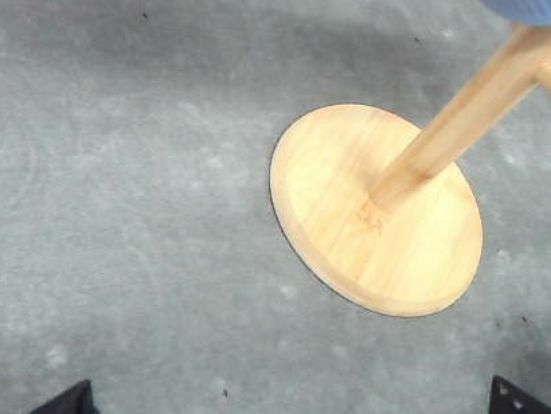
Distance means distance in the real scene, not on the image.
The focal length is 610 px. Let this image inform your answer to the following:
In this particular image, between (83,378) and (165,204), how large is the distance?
104mm

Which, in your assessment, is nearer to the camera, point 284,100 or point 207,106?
point 207,106

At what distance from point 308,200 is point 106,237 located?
4.64 inches

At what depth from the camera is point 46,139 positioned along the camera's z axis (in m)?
0.329

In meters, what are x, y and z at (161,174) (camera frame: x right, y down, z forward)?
(-0.063, -0.018, 0.346)

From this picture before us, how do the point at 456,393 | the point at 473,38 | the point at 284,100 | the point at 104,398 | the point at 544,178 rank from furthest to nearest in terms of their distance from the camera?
the point at 473,38 → the point at 544,178 → the point at 284,100 → the point at 456,393 → the point at 104,398

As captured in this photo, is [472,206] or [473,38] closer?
[472,206]

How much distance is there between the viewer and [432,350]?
356mm

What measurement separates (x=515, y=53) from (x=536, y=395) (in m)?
0.214

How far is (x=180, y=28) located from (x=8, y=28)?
104 millimetres

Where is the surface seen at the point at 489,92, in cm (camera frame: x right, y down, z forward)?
(10.2, -5.5, 29.4)

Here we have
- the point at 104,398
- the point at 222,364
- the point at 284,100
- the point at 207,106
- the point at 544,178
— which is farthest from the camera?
the point at 544,178

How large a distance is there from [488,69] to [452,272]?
5.35 inches

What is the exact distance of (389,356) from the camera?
342 mm

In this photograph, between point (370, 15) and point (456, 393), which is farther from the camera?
point (370, 15)

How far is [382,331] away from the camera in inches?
13.75

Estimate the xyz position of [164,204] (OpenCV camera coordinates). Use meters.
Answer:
(-0.061, -0.001, 0.337)

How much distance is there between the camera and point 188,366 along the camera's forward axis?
0.295 metres

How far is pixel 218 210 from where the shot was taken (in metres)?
0.349

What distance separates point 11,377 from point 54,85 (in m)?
0.165

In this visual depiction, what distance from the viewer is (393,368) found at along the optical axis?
1.111 feet

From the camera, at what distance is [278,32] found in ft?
1.468

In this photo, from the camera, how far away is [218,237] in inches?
13.37
